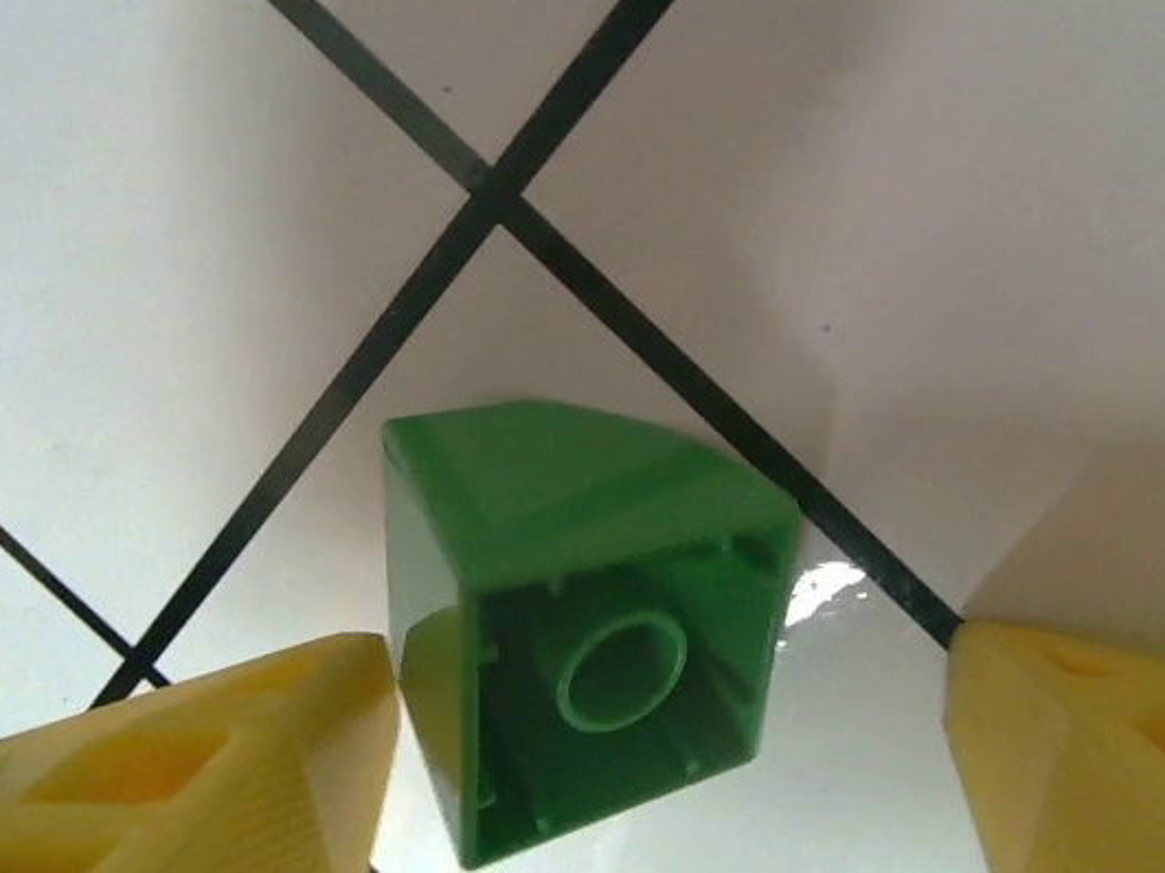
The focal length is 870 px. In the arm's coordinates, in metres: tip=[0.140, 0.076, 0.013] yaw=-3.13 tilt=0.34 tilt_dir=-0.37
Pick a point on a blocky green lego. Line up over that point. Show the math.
Blocky green lego: at (575, 569)
Spot straight below the gripper: (670, 675)
Error right in the image ≈ -0.002 m
Error up in the image ≈ 0.024 m
Image right, in the arm's axes = (cos(yaw), sin(yaw)) = (cos(-3.13), sin(-3.13)) = (-1.000, -0.012)
Image up, in the arm's axes = (-sin(yaw), cos(yaw)) = (0.012, -1.000)
Move = error right * image right + error up * image up = -0.002 * (-1.000, -0.012) + 0.024 * (0.012, -1.000) = (0.002, -0.024) m
Goal = tip + move = (0.140, 0.076) + (0.002, -0.024) = (0.142, 0.052) m
Length of the move = sqrt(0.002^2 + (-0.024)^2) = 0.024 m
Lined up already (within 0.02 m)? 0.024 >= 0.02, so no
